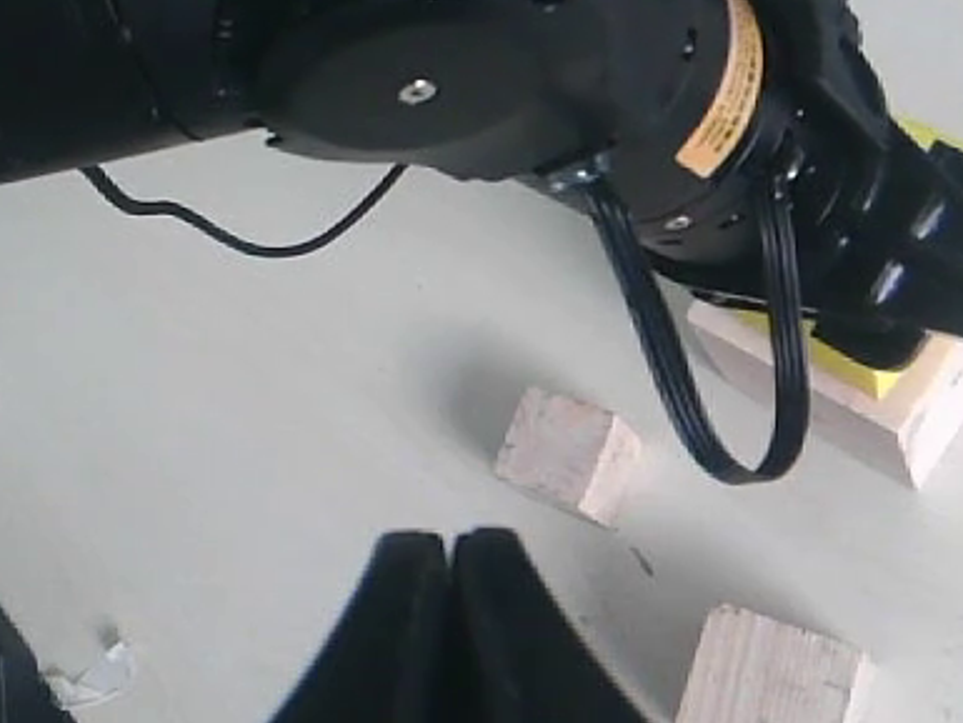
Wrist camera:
1. Do I correct left or right to get aligned with the small cube seen at [774, 701]? Tell me briefly.
Right for the small cube seen at [774, 701].
2. Compute the distance along the gripper's forward axis from the finger tips to the small cube seen at [774, 701]. Tell me briefly.
The small cube seen at [774, 701] is 226mm ahead.
